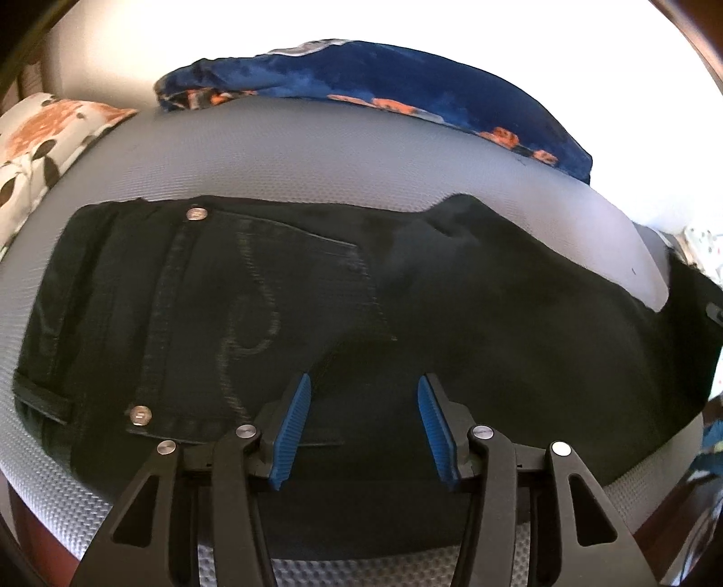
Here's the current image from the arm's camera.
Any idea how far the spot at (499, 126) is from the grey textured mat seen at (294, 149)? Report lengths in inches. 12.8 inches.
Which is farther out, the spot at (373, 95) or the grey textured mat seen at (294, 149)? The spot at (373, 95).
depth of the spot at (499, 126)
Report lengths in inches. 13.2 inches.
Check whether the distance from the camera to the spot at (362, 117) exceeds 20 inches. No.
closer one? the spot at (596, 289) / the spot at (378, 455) The spot at (378, 455).
